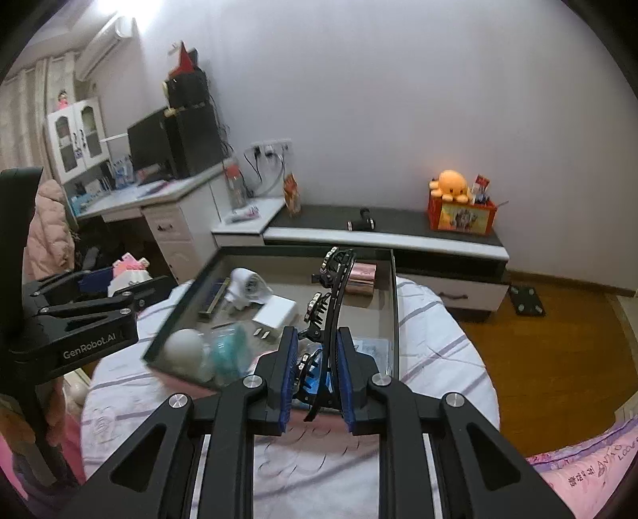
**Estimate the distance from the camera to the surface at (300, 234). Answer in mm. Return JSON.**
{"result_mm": 1119}

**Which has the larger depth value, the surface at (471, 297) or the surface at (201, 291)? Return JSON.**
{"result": "surface at (471, 297)"}

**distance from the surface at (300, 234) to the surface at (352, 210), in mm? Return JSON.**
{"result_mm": 337}

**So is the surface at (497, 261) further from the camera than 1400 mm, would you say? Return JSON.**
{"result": false}

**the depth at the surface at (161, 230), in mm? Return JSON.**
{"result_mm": 1073}

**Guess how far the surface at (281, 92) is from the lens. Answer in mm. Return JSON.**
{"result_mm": 1005}

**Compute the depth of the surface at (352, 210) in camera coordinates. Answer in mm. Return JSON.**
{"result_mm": 1263}

